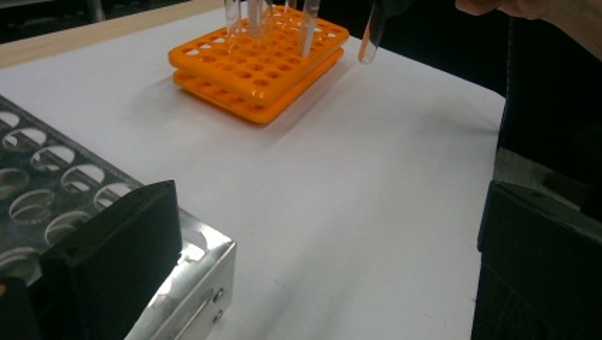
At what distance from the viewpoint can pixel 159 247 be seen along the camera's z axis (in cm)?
7.6

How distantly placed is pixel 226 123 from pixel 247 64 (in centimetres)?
6.7

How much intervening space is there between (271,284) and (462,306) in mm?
144

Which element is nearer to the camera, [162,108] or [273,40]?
[162,108]

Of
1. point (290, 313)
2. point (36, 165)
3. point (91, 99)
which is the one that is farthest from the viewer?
point (91, 99)

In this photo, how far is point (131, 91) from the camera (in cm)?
33.7

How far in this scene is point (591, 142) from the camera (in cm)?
36.3

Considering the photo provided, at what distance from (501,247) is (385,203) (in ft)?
0.70

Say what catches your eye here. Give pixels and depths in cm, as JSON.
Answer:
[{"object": "orange rack", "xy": [263, 78], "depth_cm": 31.3}, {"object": "metal rack", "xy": [41, 184], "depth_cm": 15.4}]

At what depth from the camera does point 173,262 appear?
0.272 feet

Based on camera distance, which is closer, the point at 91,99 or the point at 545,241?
the point at 545,241

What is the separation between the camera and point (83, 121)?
29.2cm

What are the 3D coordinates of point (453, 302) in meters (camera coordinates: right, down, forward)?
(0.115, 0.100, 0.231)

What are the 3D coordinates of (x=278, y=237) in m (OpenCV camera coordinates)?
(-0.017, 0.053, 0.243)

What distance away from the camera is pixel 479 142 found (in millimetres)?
388

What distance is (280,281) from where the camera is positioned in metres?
0.22

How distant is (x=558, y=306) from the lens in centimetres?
6.4

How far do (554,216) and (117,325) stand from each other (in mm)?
94
